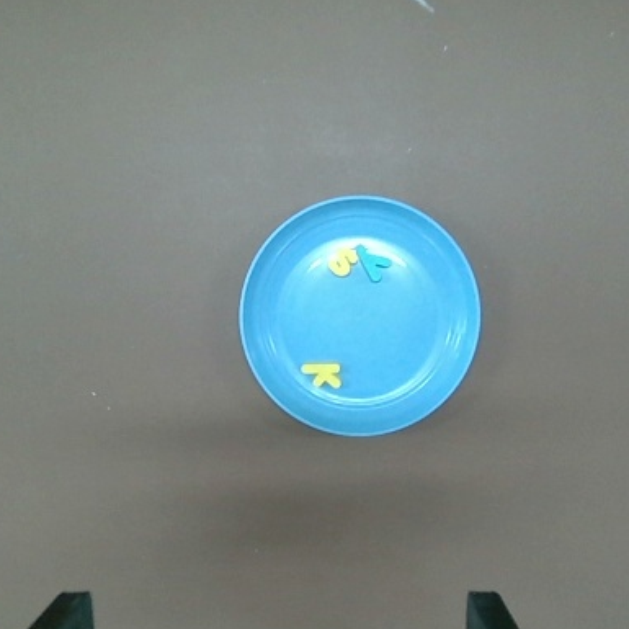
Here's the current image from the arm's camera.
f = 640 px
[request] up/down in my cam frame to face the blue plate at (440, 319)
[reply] Up.
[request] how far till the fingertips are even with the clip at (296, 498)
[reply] No clip in this image.
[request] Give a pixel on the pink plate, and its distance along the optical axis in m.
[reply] Pink plate not found.
